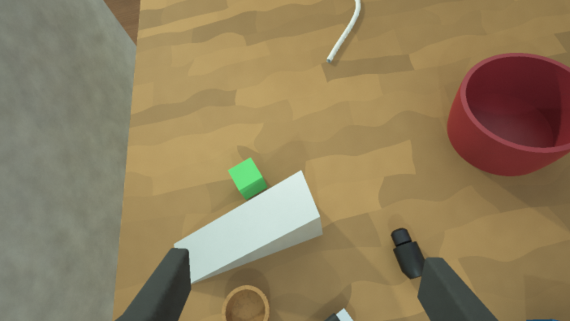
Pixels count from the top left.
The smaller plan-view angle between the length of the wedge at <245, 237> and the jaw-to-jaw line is 20°.
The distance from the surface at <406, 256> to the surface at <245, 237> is 13.1 centimetres.
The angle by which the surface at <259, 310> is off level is 0°.
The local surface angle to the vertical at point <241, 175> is 90°.
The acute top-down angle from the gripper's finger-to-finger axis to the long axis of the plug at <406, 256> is 74°.
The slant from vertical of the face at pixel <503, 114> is 90°.
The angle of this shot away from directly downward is 29°.
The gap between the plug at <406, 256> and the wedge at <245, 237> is 5.8 centimetres.
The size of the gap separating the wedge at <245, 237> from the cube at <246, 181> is 1.7 centimetres.
